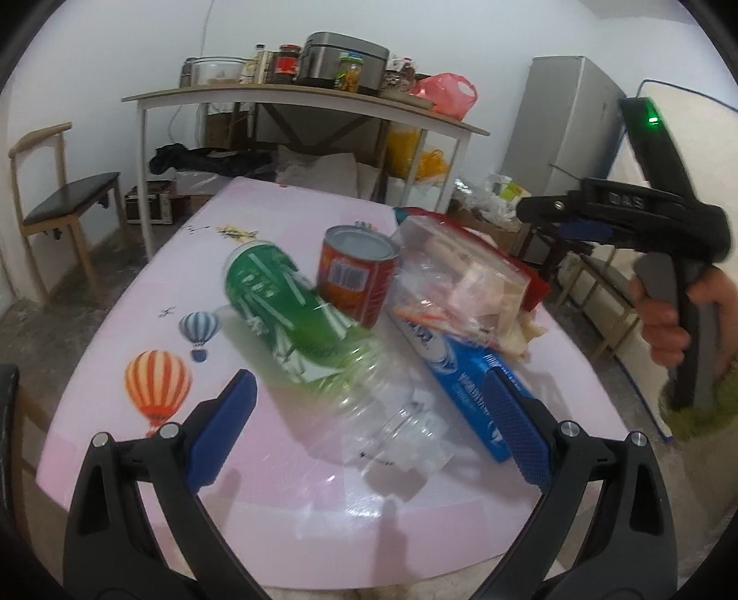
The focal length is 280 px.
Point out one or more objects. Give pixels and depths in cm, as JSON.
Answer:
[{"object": "green plastic bottle", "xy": [295, 319], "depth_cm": 18.9}, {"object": "pink table", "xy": [286, 231], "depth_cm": 42.7}, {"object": "blue box", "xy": [466, 383], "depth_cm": 21.3}, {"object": "red can", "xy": [358, 275], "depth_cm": 21.8}]

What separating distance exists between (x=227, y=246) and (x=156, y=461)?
356 millimetres

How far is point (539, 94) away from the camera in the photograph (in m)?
1.43

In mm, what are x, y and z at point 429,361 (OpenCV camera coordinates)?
(54, 62, 256)

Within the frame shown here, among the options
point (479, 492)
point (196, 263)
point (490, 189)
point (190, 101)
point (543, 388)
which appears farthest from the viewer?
point (490, 189)

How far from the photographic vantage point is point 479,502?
0.15m

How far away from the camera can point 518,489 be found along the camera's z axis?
0.539ft

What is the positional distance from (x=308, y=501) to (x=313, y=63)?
95.2 cm

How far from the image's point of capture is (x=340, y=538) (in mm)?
124

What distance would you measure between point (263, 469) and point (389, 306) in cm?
16.5

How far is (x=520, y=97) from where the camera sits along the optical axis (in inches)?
64.59

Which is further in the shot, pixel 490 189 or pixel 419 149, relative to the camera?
pixel 490 189

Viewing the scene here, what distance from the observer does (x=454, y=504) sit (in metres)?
0.15

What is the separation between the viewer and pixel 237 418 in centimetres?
8.7

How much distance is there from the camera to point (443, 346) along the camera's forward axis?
235 mm

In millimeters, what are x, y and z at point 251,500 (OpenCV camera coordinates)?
(-73, 127, 130)

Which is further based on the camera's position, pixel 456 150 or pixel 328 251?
pixel 456 150

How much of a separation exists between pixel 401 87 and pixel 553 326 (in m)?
0.88
